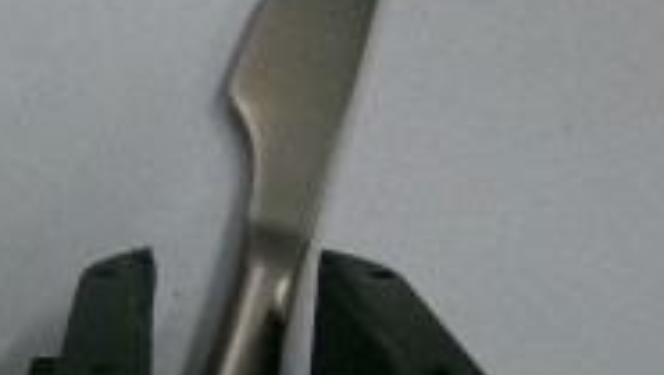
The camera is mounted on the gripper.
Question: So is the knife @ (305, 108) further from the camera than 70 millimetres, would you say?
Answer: Yes.

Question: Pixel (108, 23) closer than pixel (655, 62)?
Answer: Yes.

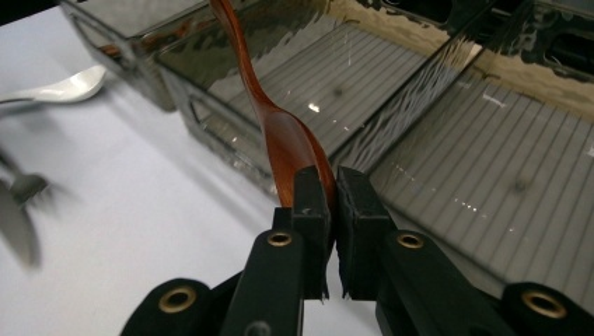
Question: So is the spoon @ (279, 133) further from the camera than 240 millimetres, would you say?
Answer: No.

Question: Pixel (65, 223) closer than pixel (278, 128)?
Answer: No.

